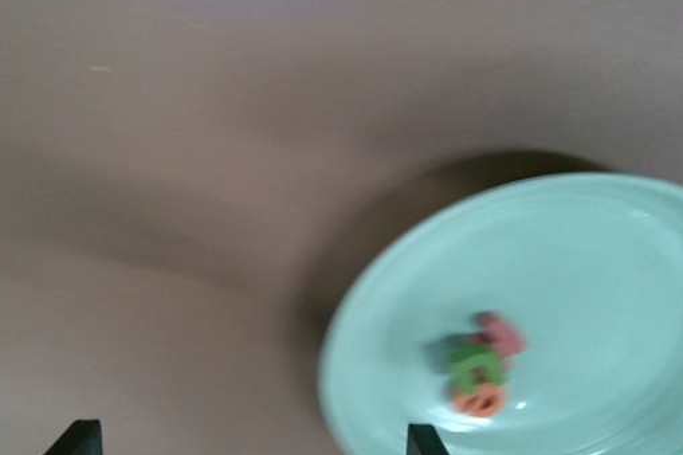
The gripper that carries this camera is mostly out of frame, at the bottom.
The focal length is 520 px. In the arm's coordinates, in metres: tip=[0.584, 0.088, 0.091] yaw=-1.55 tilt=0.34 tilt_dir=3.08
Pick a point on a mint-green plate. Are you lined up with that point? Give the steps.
Mint-green plate: pixel (599, 263)
Where the gripper would land: (273, 283)
Gap right in the image ≈ 0.148 m
Gap up in the image ≈ 0.014 m
Image right, in the arm's axes = (cos(yaw), sin(yaw)) = (cos(-1.55), sin(-1.55)) = (0.021, -1.000)
Image up, in the arm's axes = (-sin(yaw), cos(yaw)) = (1.000, 0.021)
Move = gap right * image right + gap up * image up = 0.148 * (0.021, -1.000) + 0.014 * (1.000, 0.021) = (0.017, -0.148) m
New position = tip + move = (0.584, 0.088) + (0.017, -0.148) = (0.601, -0.060) m
Length of the move = sqrt(0.017^2 + (-0.148)^2) = 0.149 m
Lined up (within 0.02 m)? 0.149 >= 0.02, so no
